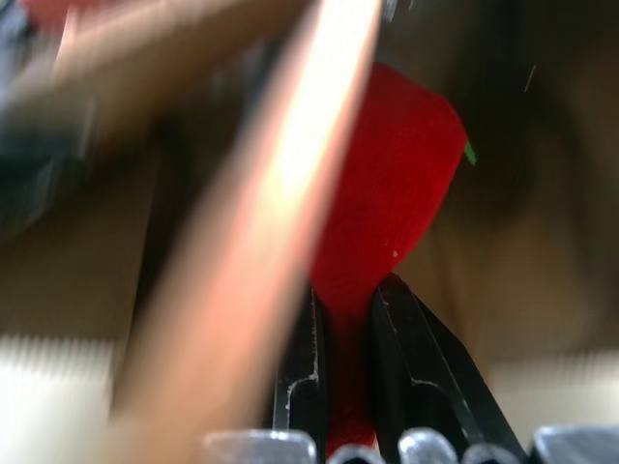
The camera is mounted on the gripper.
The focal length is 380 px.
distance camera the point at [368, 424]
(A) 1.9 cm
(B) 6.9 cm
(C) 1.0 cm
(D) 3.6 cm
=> B
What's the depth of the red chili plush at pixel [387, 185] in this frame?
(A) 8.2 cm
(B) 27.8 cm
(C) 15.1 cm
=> A
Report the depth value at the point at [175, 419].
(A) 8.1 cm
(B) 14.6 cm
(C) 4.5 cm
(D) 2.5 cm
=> A
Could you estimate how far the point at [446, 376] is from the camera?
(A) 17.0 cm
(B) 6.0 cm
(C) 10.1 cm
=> B
